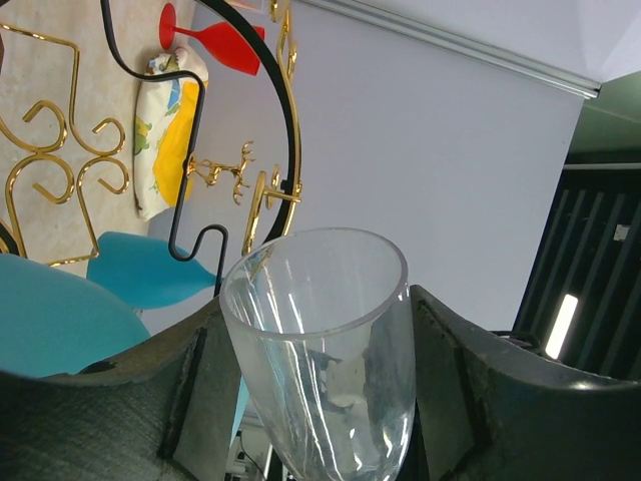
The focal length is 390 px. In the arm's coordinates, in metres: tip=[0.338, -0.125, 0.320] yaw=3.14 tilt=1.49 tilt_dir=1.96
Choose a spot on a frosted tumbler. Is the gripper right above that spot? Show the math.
Frosted tumbler: pixel (316, 310)
Where the gripper would land: (328, 291)
Offset right in the picture: about -0.008 m
Offset up in the picture: about 0.001 m
Picture right, in the arm's axes = (cos(yaw), sin(yaw)) = (cos(3.14), sin(3.14)) = (-1.000, 0.002)
Picture up, in the arm's axes = (-sin(yaw), cos(yaw)) = (-0.002, -1.000)
Move = offset right * picture right + offset up * picture up = -0.008 * (-1.000, 0.002) + 0.001 * (-0.002, -1.000) = (0.008, -0.001) m
New position = tip + move = (0.338, -0.125) + (0.008, -0.001) = (0.346, -0.126) m
Distance to move = sqrt(0.008^2 + (-0.001)^2) = 0.008 m
Lined up (within 0.02 m)? 0.008 < 0.02, so yes
